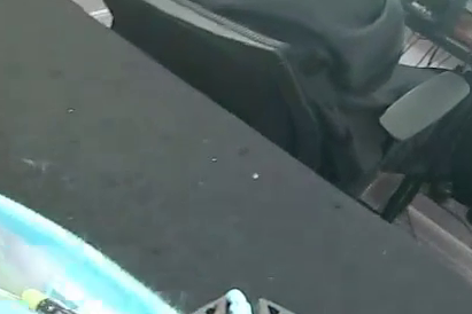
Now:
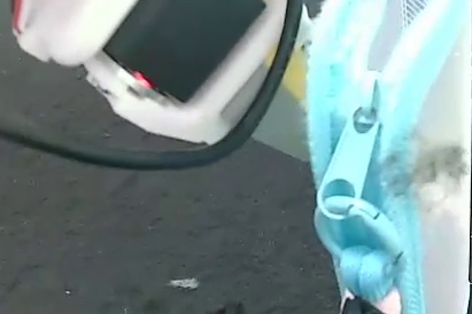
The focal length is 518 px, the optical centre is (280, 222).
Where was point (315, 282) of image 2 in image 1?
out of view
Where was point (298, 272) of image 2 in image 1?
out of view
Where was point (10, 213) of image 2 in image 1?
out of view
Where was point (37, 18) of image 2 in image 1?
out of view
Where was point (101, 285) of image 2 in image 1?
out of view
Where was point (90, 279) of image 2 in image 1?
out of view
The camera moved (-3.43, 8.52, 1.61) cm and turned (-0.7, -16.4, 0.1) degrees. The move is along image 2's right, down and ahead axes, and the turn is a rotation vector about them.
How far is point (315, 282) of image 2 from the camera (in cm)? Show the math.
In image 1: out of view, so can't triangulate
Depth ≈ 30.2 cm
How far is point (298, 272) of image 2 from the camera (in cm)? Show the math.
In image 1: out of view, so can't triangulate
Depth ≈ 30.6 cm
